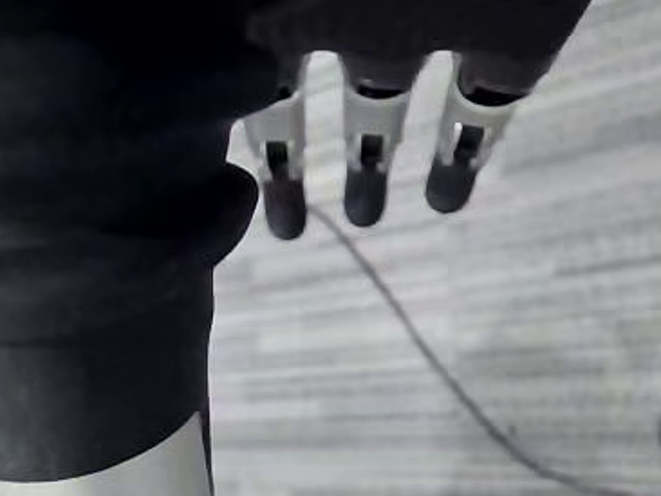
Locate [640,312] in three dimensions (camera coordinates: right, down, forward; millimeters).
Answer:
(322, 66, 538)

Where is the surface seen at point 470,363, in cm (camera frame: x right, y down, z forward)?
(16.8, 13.8, 63.3)

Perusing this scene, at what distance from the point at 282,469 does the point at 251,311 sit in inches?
9.31

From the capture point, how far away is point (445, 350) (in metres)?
0.653

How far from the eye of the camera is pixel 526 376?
59.3cm

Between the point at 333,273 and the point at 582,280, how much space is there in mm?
328

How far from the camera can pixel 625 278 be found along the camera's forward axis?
0.551 meters

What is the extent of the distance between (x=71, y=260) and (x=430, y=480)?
26.53 inches

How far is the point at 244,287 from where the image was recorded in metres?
0.842

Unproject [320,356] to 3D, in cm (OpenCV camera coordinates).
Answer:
(-1.3, 15.0, 75.1)

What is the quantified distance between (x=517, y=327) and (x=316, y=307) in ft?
0.928

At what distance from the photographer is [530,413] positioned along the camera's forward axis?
1.916 feet

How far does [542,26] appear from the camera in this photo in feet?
0.222

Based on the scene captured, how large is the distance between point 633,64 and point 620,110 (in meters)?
0.051

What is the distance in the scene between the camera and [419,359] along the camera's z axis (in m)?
0.670

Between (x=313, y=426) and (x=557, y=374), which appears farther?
(x=313, y=426)

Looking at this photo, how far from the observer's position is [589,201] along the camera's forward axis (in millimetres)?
583

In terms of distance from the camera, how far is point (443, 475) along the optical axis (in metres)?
0.630

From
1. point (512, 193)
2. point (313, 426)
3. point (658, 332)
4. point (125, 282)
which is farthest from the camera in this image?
point (313, 426)

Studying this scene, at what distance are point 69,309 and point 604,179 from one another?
0.625 m

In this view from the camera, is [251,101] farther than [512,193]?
No

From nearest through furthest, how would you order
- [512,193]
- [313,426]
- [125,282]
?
[125,282] → [512,193] → [313,426]
